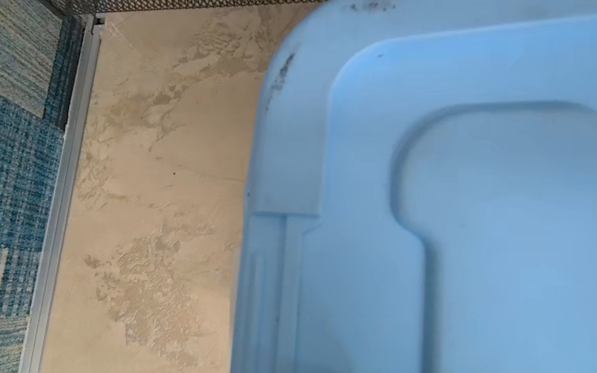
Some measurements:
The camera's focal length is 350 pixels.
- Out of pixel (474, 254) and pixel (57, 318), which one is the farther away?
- pixel (57, 318)
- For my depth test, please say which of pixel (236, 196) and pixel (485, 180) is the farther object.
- pixel (236, 196)
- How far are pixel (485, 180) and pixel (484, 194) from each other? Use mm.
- 4 millimeters
